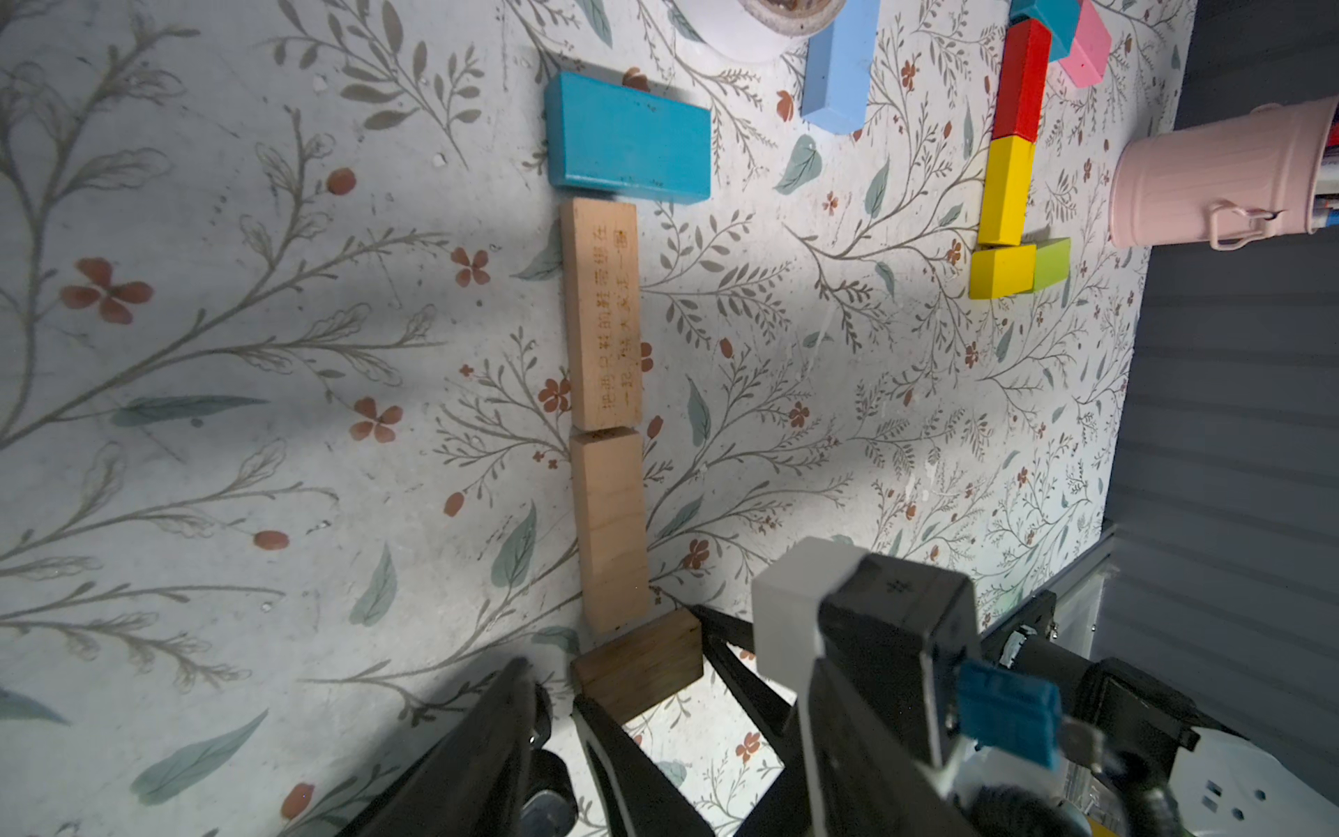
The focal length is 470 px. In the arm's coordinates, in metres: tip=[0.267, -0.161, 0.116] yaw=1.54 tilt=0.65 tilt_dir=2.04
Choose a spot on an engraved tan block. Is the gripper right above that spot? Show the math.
Engraved tan block: at (602, 316)
Going straight down, the gripper lands at: (522, 522)
Error right in the image ≈ 0.028 m
Error up in the image ≈ 0.071 m
Image right, in the arm's axes = (cos(yaw), sin(yaw)) = (cos(1.54), sin(1.54)) = (0.031, 1.000)
Image up, in the arm's axes = (-sin(yaw), cos(yaw)) = (-1.000, 0.031)
Move = error right · image right + error up · image up = 0.028 · (0.031, 1.000) + 0.071 · (-1.000, 0.031) = (-0.070, 0.030) m
Goal = tip + move = (0.267, -0.161) + (-0.070, 0.030) = (0.197, -0.131) m
Length of the move = √((-0.070)² + 0.030²) = 0.076 m
Lined up (within 0.02 m)? 0.076 ≥ 0.02, so no
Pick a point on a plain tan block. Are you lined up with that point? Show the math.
Plain tan block: at (614, 529)
Going straight down, the gripper lands at: (522, 522)
Error right in the image ≈ 0.031 m
Error up in the image ≈ -0.005 m
Image right, in the arm's axes = (cos(yaw), sin(yaw)) = (cos(1.54), sin(1.54)) = (0.031, 1.000)
Image up, in the arm's axes = (-sin(yaw), cos(yaw)) = (-1.000, 0.031)
Move = error right · image right + error up · image up = 0.031 · (0.031, 1.000) + (-0.005) · (-1.000, 0.031) = (0.006, 0.031) m
Goal = tip + move = (0.267, -0.161) + (0.006, 0.031) = (0.273, -0.130) m
Length of the move = √(0.006² + 0.031²) = 0.032 m
Lined up (within 0.02 m)? 0.032 ≥ 0.02, so no
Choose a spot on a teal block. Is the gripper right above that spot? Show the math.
Teal block: at (625, 139)
Going straight down, the gripper lands at: (522, 522)
Error right in the image ≈ 0.035 m
Error up in the image ≈ 0.125 m
Image right, in the arm's axes = (cos(yaw), sin(yaw)) = (cos(1.54), sin(1.54)) = (0.031, 1.000)
Image up, in the arm's axes = (-sin(yaw), cos(yaw)) = (-1.000, 0.031)
Move = error right · image right + error up · image up = 0.035 · (0.031, 1.000) + 0.125 · (-1.000, 0.031) = (-0.124, 0.039) m
Goal = tip + move = (0.267, -0.161) + (-0.124, 0.039) = (0.143, -0.122) m
Length of the move = √((-0.124)² + 0.039²) = 0.130 m
Lined up (within 0.02 m)? 0.130 ≥ 0.02, so no
